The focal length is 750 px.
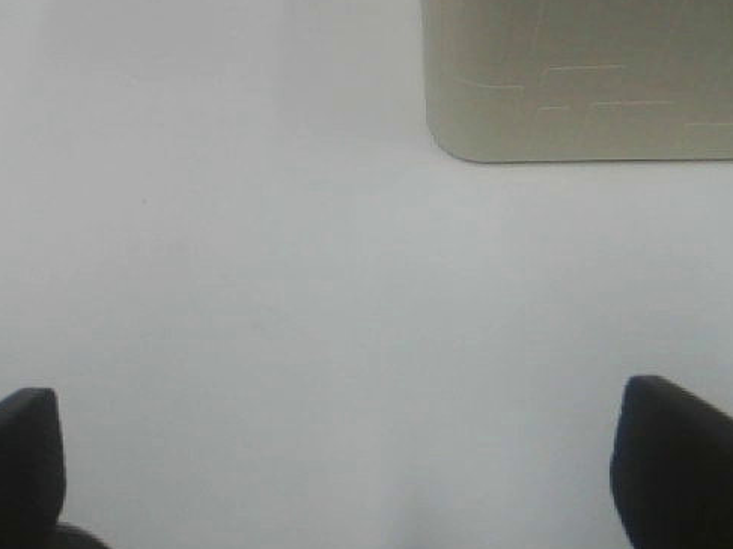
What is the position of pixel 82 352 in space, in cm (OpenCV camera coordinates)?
(-14.1, 3.9, 37.2)

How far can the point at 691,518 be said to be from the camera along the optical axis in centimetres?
10.3

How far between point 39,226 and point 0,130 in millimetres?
81

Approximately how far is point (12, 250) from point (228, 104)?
14.9 centimetres

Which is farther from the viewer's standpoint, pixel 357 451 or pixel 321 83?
pixel 321 83

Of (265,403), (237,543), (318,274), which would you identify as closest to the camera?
(237,543)

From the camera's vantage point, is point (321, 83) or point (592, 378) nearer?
point (592, 378)

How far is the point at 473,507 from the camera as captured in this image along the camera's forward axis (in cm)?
33.1

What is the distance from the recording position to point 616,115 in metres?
0.38

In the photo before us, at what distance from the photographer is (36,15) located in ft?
1.62

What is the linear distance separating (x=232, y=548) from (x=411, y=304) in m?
0.14

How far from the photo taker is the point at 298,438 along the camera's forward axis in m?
0.35

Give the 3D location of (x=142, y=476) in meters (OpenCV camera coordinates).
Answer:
(-0.101, 0.091, 0.341)

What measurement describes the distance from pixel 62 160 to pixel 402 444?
25.7cm

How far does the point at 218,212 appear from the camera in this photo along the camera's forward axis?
41.2 cm

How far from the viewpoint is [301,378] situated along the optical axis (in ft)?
1.19

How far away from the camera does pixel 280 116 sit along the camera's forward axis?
1.463 ft

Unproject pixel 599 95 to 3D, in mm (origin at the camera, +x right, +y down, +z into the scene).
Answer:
(112, -87, 367)

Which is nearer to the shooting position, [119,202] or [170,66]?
[119,202]

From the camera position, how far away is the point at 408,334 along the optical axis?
1.223ft

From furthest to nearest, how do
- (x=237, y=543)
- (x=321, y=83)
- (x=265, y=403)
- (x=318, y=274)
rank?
(x=321, y=83) > (x=318, y=274) > (x=265, y=403) > (x=237, y=543)

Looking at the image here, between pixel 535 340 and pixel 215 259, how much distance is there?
0.17 meters

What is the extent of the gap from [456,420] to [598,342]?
0.08 metres
